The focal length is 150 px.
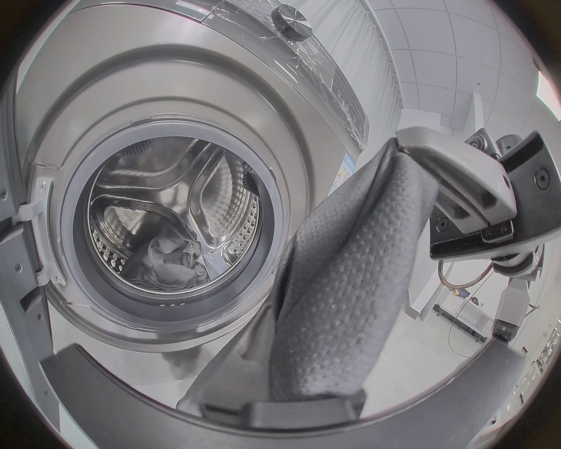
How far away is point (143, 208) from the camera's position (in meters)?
0.33

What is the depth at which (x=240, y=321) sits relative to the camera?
0.30m

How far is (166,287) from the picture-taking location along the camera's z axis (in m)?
0.28

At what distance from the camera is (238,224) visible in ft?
1.82

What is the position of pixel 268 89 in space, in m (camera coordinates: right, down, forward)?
(-0.015, -0.159, 0.143)

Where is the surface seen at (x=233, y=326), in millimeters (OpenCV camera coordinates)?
(-107, 233, 294)

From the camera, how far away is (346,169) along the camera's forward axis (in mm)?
306

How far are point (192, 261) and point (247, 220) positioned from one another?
230 millimetres

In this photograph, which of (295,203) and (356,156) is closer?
(295,203)

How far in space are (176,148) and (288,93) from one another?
13.29 inches

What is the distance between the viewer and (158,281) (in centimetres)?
26.5

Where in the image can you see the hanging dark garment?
(344, 275)

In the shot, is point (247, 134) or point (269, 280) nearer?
point (247, 134)

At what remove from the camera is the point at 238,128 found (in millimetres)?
155

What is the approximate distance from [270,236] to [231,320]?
0.677ft

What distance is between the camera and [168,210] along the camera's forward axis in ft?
1.22

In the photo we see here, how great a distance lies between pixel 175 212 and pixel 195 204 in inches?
2.45

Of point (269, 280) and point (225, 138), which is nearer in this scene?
point (225, 138)
